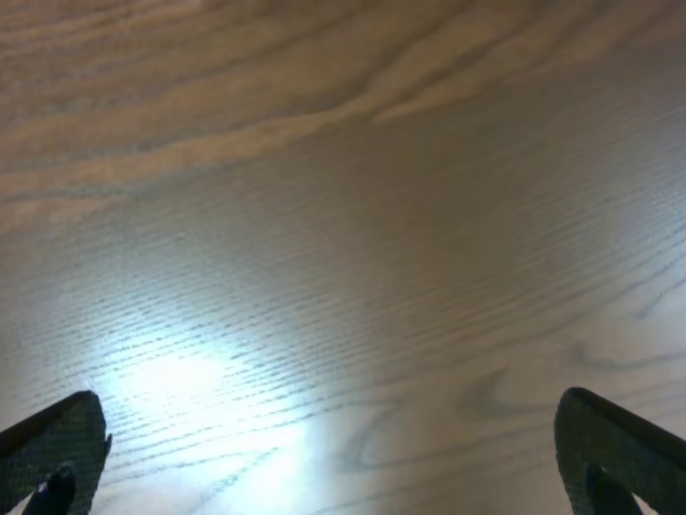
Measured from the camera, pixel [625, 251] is 310 millimeters away.
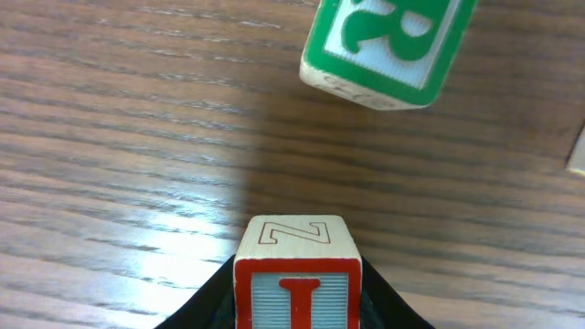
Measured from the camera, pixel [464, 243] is 100 millimeters away.
